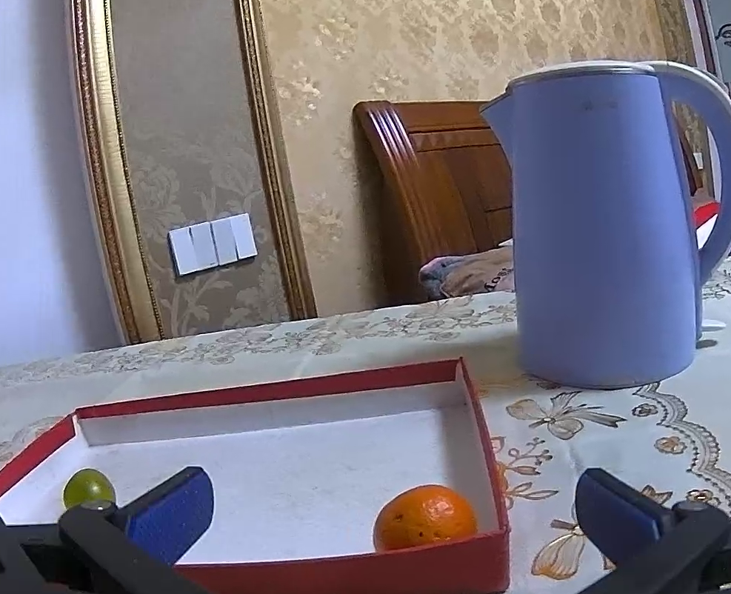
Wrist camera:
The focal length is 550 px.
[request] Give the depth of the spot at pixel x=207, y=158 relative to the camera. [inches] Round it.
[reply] about 42 in
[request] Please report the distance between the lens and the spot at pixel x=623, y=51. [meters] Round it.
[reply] about 2.06 m
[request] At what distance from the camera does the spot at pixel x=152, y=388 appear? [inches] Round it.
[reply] about 22 in
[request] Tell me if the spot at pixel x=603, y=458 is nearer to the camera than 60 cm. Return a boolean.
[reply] true
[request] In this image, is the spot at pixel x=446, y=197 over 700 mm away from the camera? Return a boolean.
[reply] true
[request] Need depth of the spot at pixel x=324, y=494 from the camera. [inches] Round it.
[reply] about 12 in
